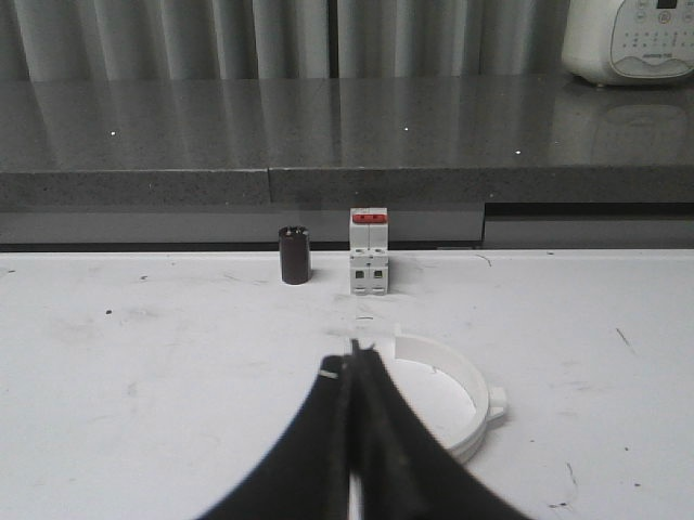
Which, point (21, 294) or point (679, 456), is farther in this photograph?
point (21, 294)

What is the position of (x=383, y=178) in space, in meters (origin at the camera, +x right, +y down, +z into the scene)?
(0.041, -0.072, 0.555)

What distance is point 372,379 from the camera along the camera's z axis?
98 mm

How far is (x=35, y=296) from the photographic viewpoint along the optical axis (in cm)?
52.0

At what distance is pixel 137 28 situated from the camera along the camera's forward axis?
3.715ft

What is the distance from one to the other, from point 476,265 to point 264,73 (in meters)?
0.759

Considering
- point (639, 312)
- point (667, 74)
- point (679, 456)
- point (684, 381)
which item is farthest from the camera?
point (667, 74)

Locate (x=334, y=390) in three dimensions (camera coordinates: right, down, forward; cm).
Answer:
(-0.2, 2.5, 9.4)

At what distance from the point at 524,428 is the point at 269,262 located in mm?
313

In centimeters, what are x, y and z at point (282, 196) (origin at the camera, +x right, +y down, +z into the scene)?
(-6.6, -5.4, 57.0)

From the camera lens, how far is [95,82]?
1.120 meters

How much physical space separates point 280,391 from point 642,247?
0.430 metres

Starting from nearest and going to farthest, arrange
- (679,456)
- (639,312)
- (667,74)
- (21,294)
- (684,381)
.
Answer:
(679,456) < (684,381) < (639,312) < (21,294) < (667,74)

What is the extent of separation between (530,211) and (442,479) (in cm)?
54.8

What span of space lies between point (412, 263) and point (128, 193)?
310 mm

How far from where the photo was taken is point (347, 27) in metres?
1.084

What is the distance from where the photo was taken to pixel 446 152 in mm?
596

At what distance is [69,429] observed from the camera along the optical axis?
36.0 cm

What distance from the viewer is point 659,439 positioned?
33.9 centimetres

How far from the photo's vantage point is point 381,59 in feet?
3.720

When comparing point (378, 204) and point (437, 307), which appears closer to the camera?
point (437, 307)

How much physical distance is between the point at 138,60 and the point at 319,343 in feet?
3.148

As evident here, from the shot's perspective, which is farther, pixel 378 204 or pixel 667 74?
pixel 667 74
